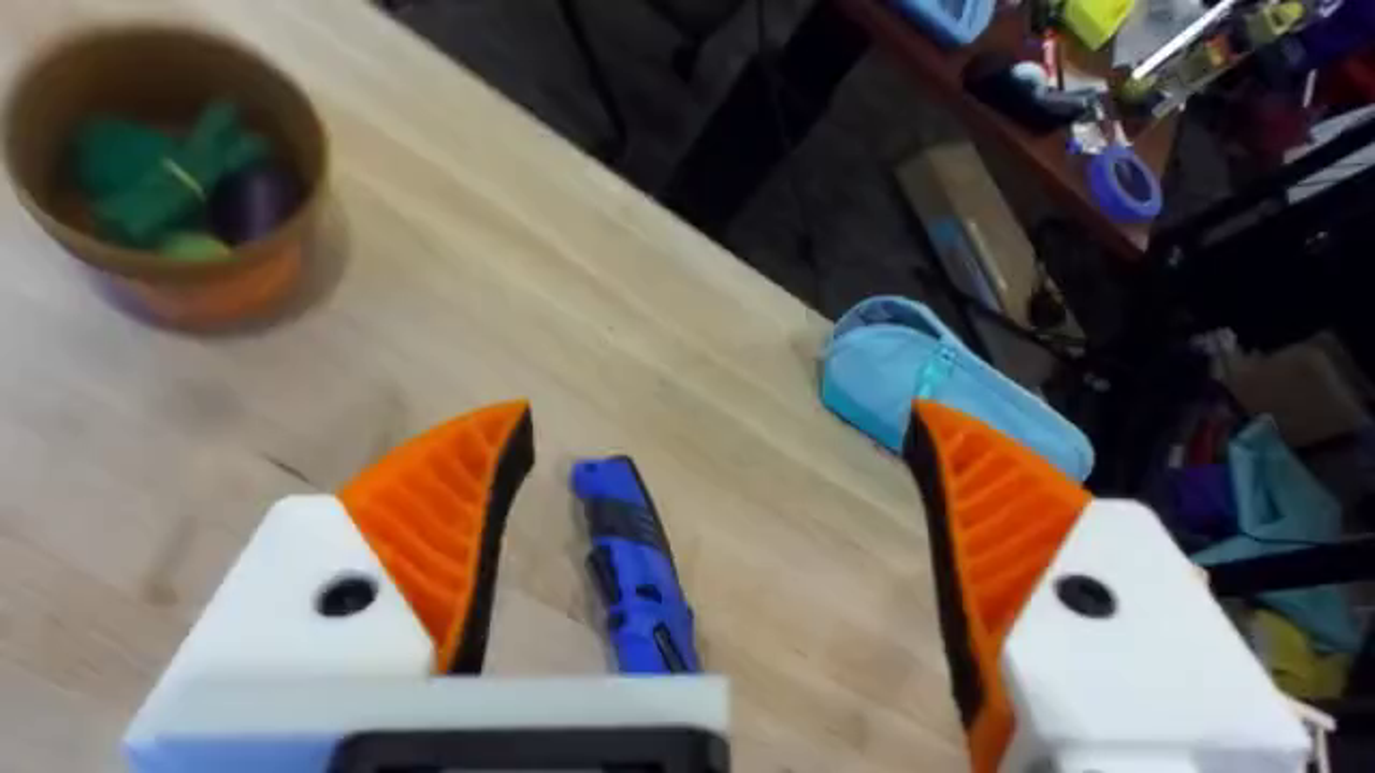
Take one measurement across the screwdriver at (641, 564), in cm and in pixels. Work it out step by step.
Physical size ≈ 5.3 cm
Edges: (590, 578), (671, 556)
Size in the image = √((671 − 590)² + (578 − 556)²) = 84 px
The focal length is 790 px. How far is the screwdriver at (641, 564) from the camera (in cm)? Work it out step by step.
Distance = focal length × physical size / size in the image = 790 × 5.3 / 84 = 49.8 cm
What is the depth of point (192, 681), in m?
0.102
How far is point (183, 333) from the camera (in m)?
0.460
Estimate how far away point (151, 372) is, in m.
0.447
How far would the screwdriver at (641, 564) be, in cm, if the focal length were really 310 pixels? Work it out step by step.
Distance = focal length × physical size / size in the image = 310 × 5.3 / 84 = 19.6 cm
